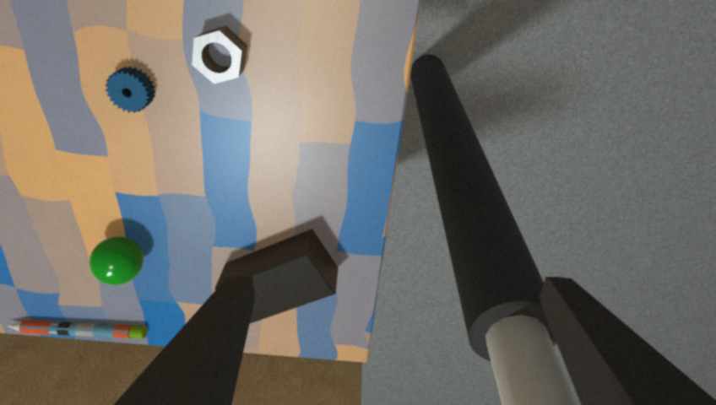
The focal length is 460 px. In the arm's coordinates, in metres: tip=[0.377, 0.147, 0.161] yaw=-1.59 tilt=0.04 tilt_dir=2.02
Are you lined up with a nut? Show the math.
Nut: pixel (209, 63)
Where the gripper would land: (382, 33)
Gap right in the picture ≈ -0.122 m
Gap up in the picture ≈ -0.020 m
Picture right, in the arm's axes = (cos(yaw), sin(yaw)) = (cos(-1.59), sin(-1.59)) = (-0.019, -1.000)
Picture up, in the arm's axes = (-sin(yaw), cos(yaw)) = (1.000, -0.019)
Move = gap right × picture right + gap up × picture up = -0.122 × (-0.019, -1.000) + (-0.020) × (1.000, -0.019) = (-0.018, 0.122) m
Target = tip + move = (0.377, 0.147) + (-0.018, 0.122) = (0.359, 0.269) m
Length of the move = √((-0.018)² + 0.122²) = 0.123 m
Lined up (within 0.02 m)? 0.123 ≥ 0.02, so no
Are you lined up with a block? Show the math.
Block: pixel (286, 274)
Where the gripper would land: (382, 33)
Gap right in the picture ≈ -0.074 m
Gap up in the picture ≈ -0.189 m
Picture right, in the arm's axes = (cos(yaw), sin(yaw)) = (cos(-1.59), sin(-1.59)) = (-0.019, -1.000)
Picture up, in the arm's axes = (-sin(yaw), cos(yaw)) = (1.000, -0.019)
Move = gap right × picture right + gap up × picture up = -0.074 × (-0.019, -1.000) + (-0.189) × (1.000, -0.019) = (-0.188, 0.078) m
Target = tip + move = (0.377, 0.147) + (-0.188, 0.078) = (0.189, 0.225) m
Length of the move = √((-0.188)² + 0.078²) = 0.204 m
Lined up (within 0.02 m)? 0.204 ≥ 0.02, so no
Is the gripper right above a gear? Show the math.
Gear: pixel (130, 89)
Where the gripper would land: (382, 33)
Gap right in the picture ≈ -0.180 m
Gap up in the picture ≈ -0.039 m
Picture right, in the arm's axes = (cos(yaw), sin(yaw)) = (cos(-1.59), sin(-1.59)) = (-0.019, -1.000)
Picture up, in the arm's axes = (-sin(yaw), cos(yaw)) = (1.000, -0.019)
Move = gap right × picture right + gap up × picture up = -0.180 × (-0.019, -1.000) + (-0.039) × (1.000, -0.019) = (-0.036, 0.181) m
Target = tip + move = (0.377, 0.147) + (-0.036, 0.181) = (0.341, 0.328) m
Length of the move = √((-0.036)² + 0.181²) = 0.185 m
Lined up (within 0.02 m)? 0.185 ≥ 0.02, so no
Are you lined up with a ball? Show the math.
Ball: pixel (116, 261)
Where the gripper would land: (382, 33)
Gap right in the picture ≈ -0.220 m
Gap up in the picture ≈ -0.181 m
Picture right, in the arm's axes = (cos(yaw), sin(yaw)) = (cos(-1.59), sin(-1.59)) = (-0.019, -1.000)
Picture up, in the arm's axes = (-sin(yaw), cos(yaw)) = (1.000, -0.019)
Move = gap right × picture right + gap up × picture up = -0.220 × (-0.019, -1.000) + (-0.181) × (1.000, -0.019) = (-0.177, 0.223) m
Target = tip + move = (0.377, 0.147) + (-0.177, 0.223) = (0.200, 0.370) m
Length of the move = √((-0.177)² + 0.223²) = 0.285 m
Lined up (within 0.02 m)? 0.285 ≥ 0.02, so no
